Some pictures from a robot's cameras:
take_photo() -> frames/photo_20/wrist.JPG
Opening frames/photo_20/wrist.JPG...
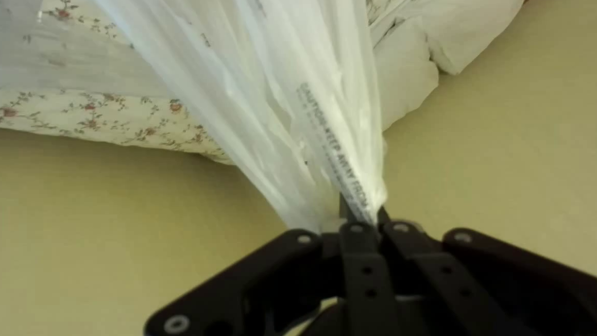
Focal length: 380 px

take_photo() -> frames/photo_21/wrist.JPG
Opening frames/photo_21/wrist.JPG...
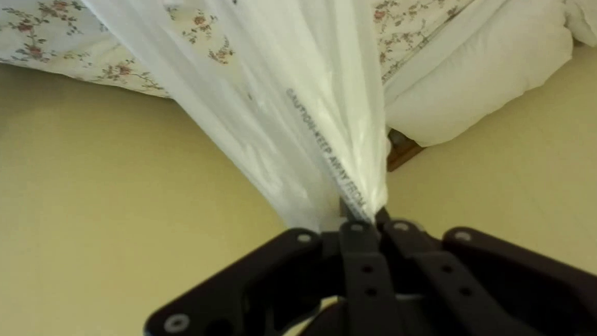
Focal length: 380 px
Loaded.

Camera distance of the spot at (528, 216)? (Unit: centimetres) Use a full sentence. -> Relative to the camera, the spot at (528, 216) sits at a depth of 137cm.
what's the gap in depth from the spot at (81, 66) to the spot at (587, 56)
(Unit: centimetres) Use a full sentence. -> Behind the spot at (81, 66), at a greater camera distance, sits the spot at (587, 56), by 54cm.
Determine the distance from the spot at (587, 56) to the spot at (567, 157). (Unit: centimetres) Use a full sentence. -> Taking depth into account, the spot at (587, 56) and the spot at (567, 157) are 38cm apart.
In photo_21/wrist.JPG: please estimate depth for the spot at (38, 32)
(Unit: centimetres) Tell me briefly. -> The spot at (38, 32) lies at roughly 73cm from the camera.
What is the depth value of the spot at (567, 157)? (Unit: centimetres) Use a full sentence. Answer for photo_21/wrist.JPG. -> The distance from the camera to the spot at (567, 157) is 133cm.
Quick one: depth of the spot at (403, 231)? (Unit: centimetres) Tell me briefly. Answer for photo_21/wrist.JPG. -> From the lens, the spot at (403, 231) is about 12cm away.
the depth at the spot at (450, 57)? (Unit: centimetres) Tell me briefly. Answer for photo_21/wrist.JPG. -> The depth of the spot at (450, 57) is 127cm.
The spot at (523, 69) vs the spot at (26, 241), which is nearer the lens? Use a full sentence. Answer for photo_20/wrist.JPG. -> Of the spot at (523, 69) and the spot at (26, 241), the shallower in depth is the spot at (26, 241).
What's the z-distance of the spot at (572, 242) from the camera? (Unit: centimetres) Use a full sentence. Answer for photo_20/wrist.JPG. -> From where the picture was taken, the spot at (572, 242) is about 122cm away.
